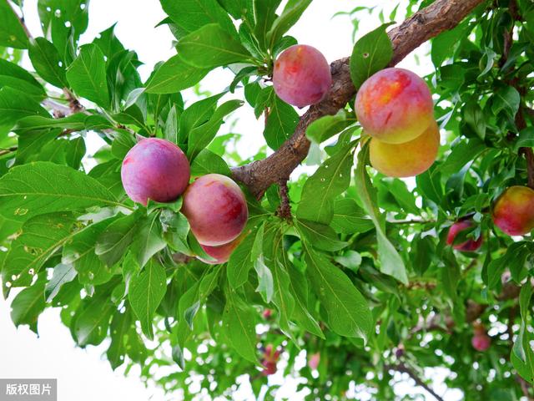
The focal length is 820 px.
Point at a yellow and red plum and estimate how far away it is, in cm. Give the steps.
Pixel: (395, 105)
Edge pixels: (356, 97), (433, 114)
Span in pixels = √((433 - 356)² + (114 - 97)²) = 79 px
Physical span ≈ 4.6 cm
Distance = focal length · physical span / span in pixels = 820 · 4.6 / 79 = 47.7 cm
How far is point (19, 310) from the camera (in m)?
0.665
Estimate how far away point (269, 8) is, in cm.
53.7
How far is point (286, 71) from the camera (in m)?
0.521
